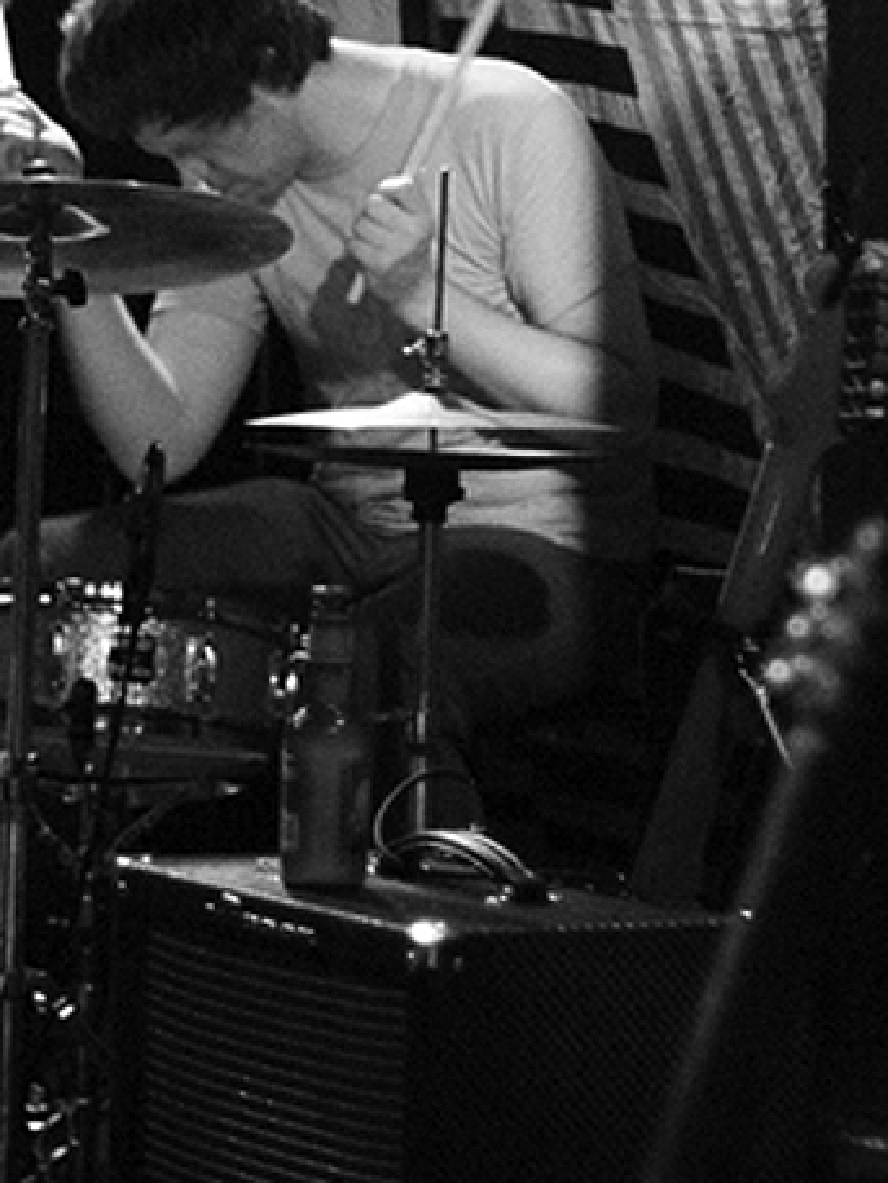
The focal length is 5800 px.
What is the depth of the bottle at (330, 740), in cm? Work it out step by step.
Opposite edges: (326, 587), (324, 894)
Real size parallel to the image plane ≈ 27.4 cm
Size in the image = √((326 - 324)² + (894 - 587)²) = 307 px
Depth = focal length · real size / size in the image = 5800 · 27.4 / 307 = 517.7 cm
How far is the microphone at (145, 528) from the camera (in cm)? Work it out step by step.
Opposite edges: (153, 444), (134, 633)
Real size parallel to the image plane ≈ 21.3 cm
Size in the image = √((153 - 134)² + (633 - 444)²) = 190 px
Depth = focal length · real size / size in the image = 5800 · 21.3 / 190 = 650.2 cm
